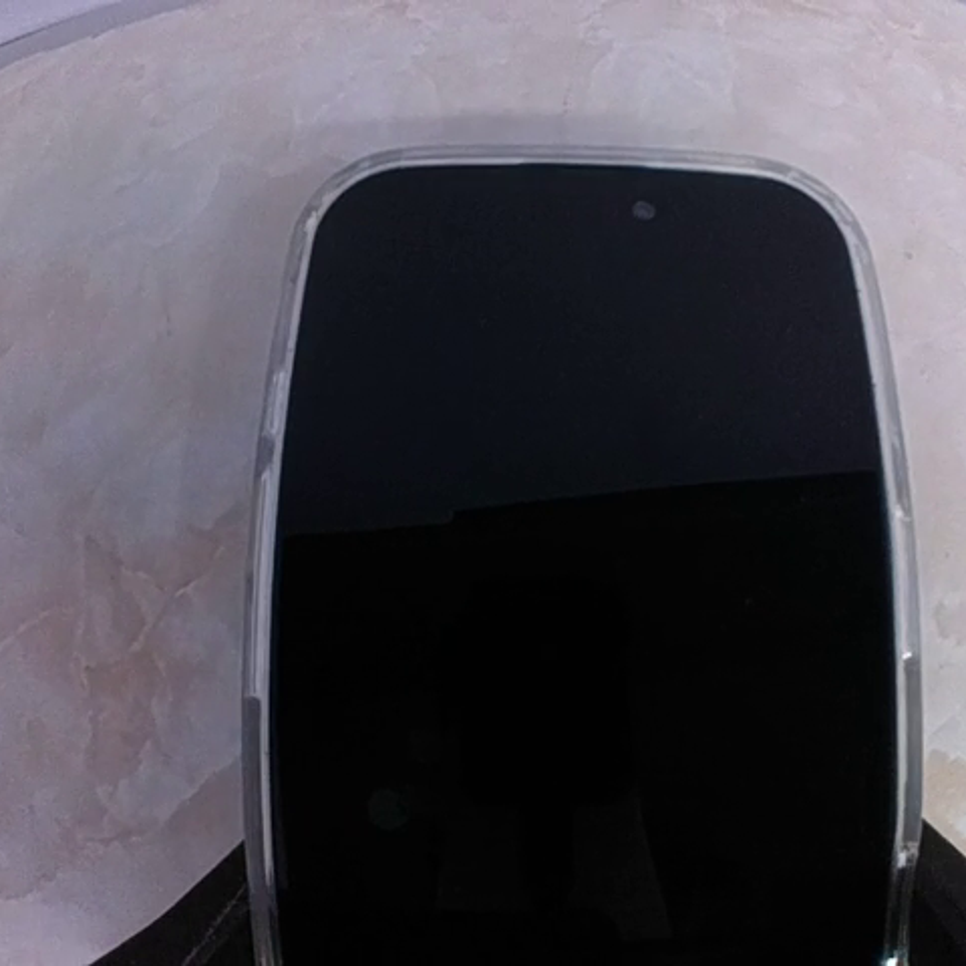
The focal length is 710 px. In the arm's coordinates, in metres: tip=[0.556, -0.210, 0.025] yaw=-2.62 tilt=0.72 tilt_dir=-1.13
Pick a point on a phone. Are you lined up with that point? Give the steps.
Phone: pixel (584, 713)
Spot straight below the gripper: (580, 836)
Error right in the picture ≈ -0.001 m
Error up in the picture ≈ 0.020 m
Picture right, in the arm's axes = (cos(yaw), sin(yaw)) = (cos(-2.62), sin(-2.62)) = (-0.867, -0.498)
Picture up, in the arm's axes = (-sin(yaw), cos(yaw)) = (0.498, -0.867)
Move = error right × picture right + error up × picture up = -0.001 × (-0.867, -0.498) + 0.020 × (0.498, -0.867) = (0.011, -0.017) m
Goal = tip + move = (0.556, -0.210) + (0.011, -0.017) = (0.567, -0.227) m
Distance to move = √(0.011² + (-0.017)²) = 0.02025 m
Lined up (within 0.02 m)? 0.02025 ≥ 0.02, so no
